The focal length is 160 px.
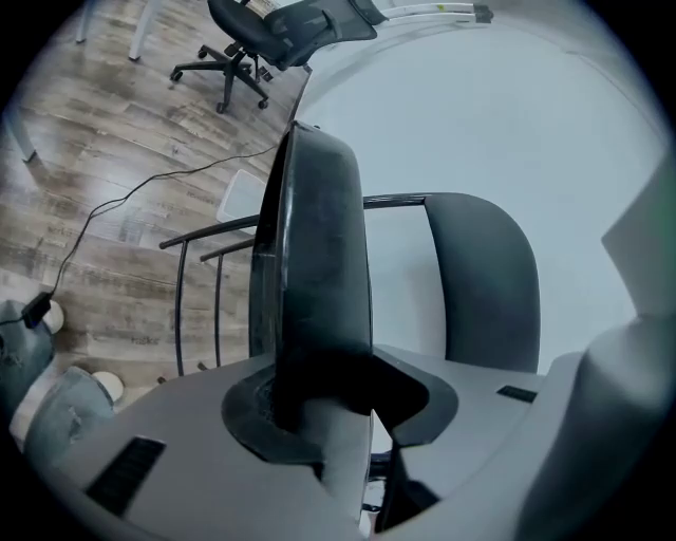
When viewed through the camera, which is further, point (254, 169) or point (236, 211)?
point (254, 169)

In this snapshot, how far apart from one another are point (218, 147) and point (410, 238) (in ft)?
3.284

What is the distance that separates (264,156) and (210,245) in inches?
25.16

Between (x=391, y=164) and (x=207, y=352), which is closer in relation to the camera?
(x=391, y=164)

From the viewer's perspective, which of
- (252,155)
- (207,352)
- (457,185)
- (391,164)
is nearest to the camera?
(457,185)

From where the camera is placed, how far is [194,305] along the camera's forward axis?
547mm

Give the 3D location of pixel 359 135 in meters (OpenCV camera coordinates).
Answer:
(0.089, -0.549, 0.541)

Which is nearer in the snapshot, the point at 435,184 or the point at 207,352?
the point at 435,184

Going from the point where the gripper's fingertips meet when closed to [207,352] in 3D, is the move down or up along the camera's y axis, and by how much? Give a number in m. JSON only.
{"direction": "down", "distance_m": 0.325}

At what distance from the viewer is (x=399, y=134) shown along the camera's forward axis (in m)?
0.442

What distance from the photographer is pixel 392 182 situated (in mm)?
437

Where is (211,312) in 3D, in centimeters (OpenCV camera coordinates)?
(-57.5, 19.8, 60.3)

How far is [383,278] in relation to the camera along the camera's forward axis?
40.6 centimetres

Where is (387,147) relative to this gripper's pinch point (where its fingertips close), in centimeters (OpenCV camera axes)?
(16.3, -47.8, 35.4)

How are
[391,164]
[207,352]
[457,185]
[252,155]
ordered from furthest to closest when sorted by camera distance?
[252,155], [207,352], [391,164], [457,185]

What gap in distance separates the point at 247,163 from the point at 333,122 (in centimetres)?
51.9

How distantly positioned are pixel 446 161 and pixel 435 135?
0.119 meters

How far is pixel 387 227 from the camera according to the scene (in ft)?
1.388

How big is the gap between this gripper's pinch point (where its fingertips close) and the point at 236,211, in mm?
753

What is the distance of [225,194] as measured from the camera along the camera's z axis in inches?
23.63

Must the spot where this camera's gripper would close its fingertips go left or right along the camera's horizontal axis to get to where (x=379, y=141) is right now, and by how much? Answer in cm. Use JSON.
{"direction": "right", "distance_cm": 14.5}

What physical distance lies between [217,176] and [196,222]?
257 millimetres

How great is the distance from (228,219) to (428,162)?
2.582 feet

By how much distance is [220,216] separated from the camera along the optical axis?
0.586 meters

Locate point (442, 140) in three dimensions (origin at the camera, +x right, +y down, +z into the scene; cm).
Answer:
(32.1, -40.0, 36.0)

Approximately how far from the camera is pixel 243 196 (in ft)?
2.114

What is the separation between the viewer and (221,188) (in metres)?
0.625
